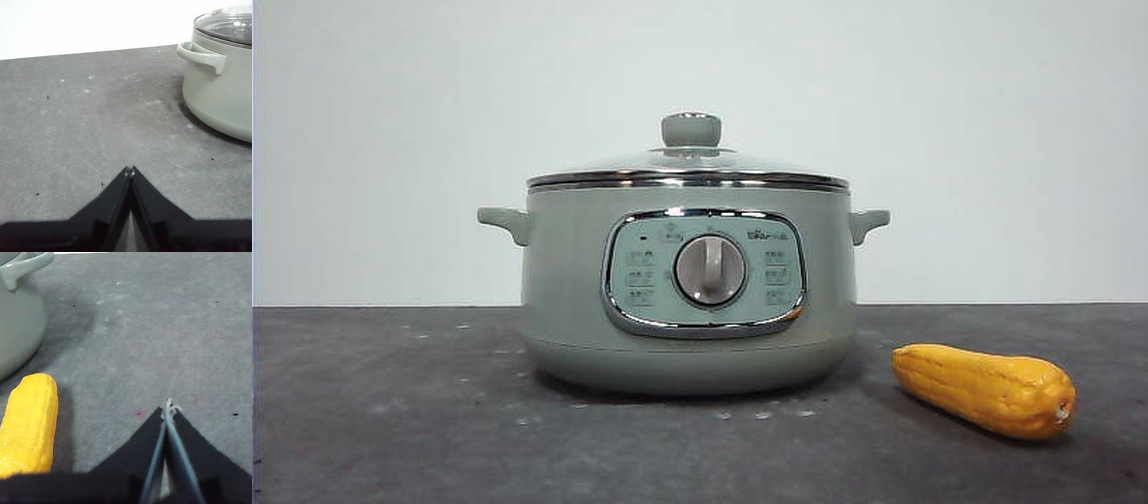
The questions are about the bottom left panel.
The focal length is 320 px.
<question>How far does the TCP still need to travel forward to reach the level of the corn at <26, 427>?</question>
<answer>The corn at <26, 427>: 0.096 meters.</answer>
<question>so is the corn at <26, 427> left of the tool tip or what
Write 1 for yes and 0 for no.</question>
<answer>1</answer>
